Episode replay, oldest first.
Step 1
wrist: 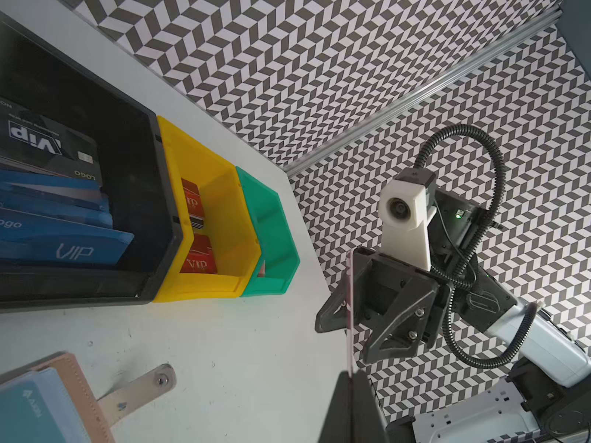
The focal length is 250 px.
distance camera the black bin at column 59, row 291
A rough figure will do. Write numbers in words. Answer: twenty centimetres
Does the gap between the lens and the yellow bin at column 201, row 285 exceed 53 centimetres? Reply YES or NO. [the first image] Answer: NO
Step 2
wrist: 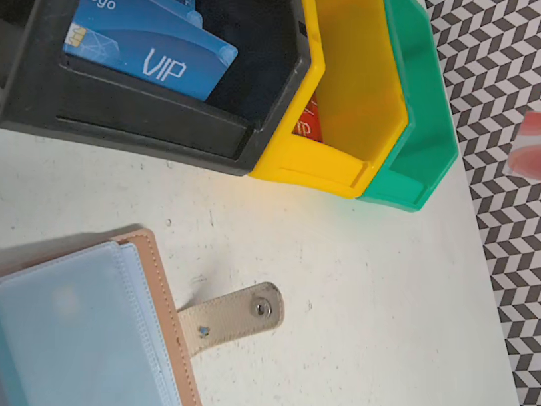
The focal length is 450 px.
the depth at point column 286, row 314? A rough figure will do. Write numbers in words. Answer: twenty-nine centimetres
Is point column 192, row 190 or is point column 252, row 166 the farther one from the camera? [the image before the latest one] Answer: point column 252, row 166
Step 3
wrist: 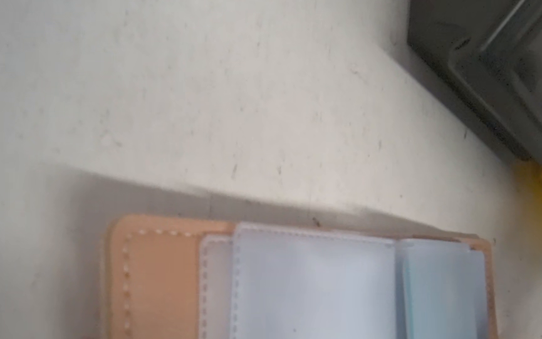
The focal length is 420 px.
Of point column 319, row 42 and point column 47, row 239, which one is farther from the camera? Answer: point column 319, row 42
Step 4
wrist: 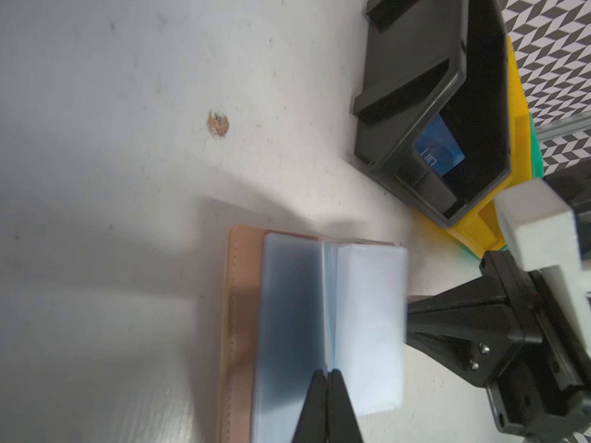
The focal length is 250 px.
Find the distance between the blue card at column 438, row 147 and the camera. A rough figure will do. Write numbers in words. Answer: nineteen centimetres
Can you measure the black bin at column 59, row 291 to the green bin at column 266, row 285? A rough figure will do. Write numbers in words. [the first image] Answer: twenty-six centimetres
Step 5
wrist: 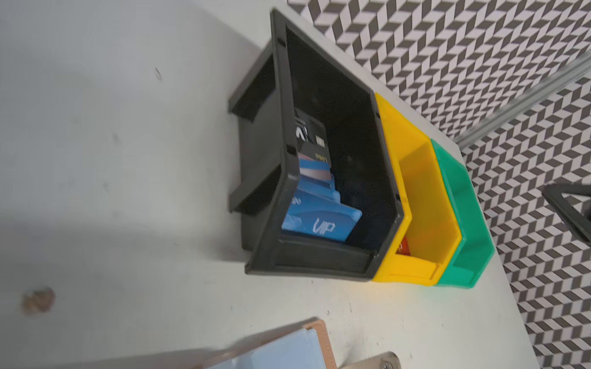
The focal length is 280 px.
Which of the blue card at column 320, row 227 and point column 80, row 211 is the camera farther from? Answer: the blue card at column 320, row 227
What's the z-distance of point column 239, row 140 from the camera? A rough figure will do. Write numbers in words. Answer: twenty-six centimetres
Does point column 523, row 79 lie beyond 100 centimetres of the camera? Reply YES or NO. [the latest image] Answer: NO
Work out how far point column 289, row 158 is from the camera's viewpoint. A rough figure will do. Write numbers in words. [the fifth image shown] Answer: eighteen centimetres
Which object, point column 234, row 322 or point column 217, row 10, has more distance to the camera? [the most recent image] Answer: point column 217, row 10
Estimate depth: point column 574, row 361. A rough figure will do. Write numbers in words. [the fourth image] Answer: twelve centimetres
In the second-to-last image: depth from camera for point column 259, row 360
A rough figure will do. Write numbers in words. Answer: eleven centimetres
